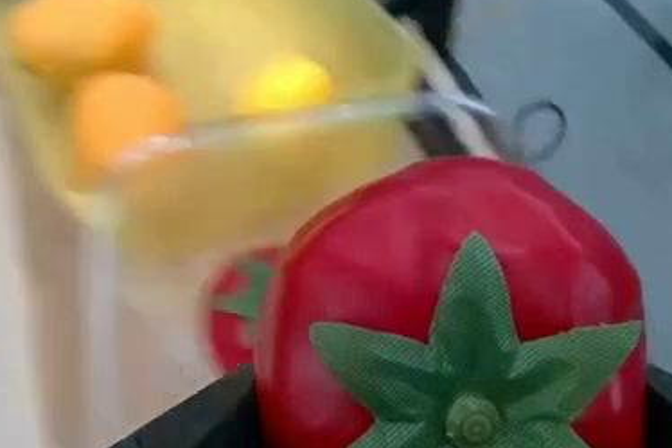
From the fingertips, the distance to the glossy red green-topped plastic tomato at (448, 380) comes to 33 mm.
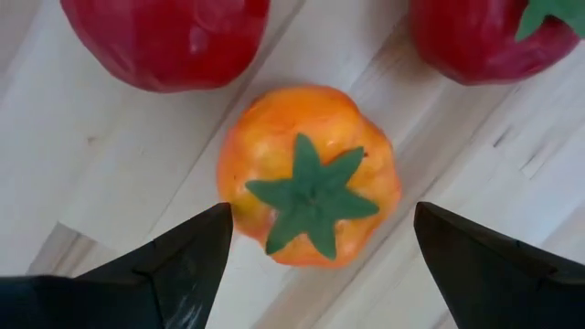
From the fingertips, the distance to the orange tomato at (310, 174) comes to 19 mm.
